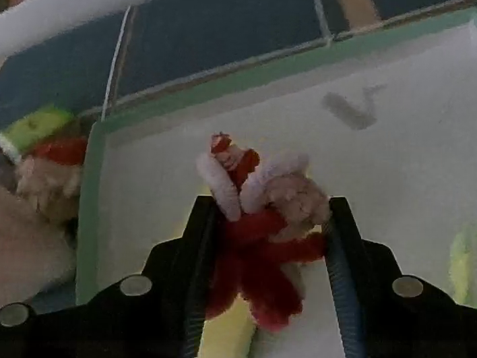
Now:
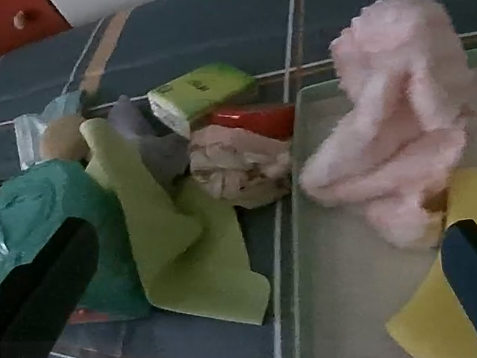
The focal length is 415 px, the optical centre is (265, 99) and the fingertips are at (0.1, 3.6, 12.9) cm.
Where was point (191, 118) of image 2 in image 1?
[22, 152]
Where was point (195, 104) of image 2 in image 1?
[26, 141]
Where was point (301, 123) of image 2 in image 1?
[95, 150]
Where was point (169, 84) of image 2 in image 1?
[12, 125]
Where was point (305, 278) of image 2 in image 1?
[88, 280]
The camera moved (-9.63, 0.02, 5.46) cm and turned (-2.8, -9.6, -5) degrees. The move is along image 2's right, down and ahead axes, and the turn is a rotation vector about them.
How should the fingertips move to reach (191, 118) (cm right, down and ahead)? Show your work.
Match in image 1: (22, 152)
Lens distortion: too large to triangulate
Depth ≈ 25.7 cm
Right of the camera = (x - centre x) × depth / focal length = (191 - 265) × 25.7 / 415 = -4.6 cm
Down from the camera = (y - centre y) × depth / focal length = (118 - 99) × 25.7 / 415 = 1.2 cm
From the fingertips = (right, down, depth) - fingertips = (-4.6, 1.2, 25.7) - (0.1, 3.6, 12.9) = (-4.7, -2.4, 12.8) cm
Between the fingers? no
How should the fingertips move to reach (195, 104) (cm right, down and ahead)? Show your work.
Match in image 1: (26, 141)
Lens distortion: too large to triangulate
Depth ≈ 26.4 cm
Right of the camera = (x - centre x) × depth / focal length = (195 - 265) × 26.4 / 415 = -4.5 cm
Down from the camera = (y - centre y) × depth / focal length = (104 - 99) × 26.4 / 415 = 0.3 cm
From the fingertips = (right, down, depth) - fingertips = (-4.5, 0.3, 26.4) - (0.1, 3.6, 12.9) = (-4.6, -3.3, 13.5) cm
Between the fingers? no
